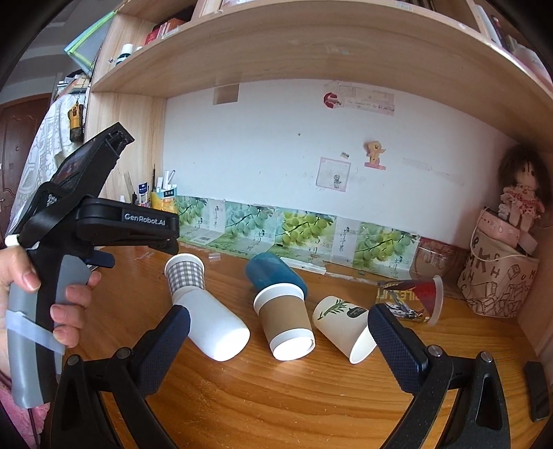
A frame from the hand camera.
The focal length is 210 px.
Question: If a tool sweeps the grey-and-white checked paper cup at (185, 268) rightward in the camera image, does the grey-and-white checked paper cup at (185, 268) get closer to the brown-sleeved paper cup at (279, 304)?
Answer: yes

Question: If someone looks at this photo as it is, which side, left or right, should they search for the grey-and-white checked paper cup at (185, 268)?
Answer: left

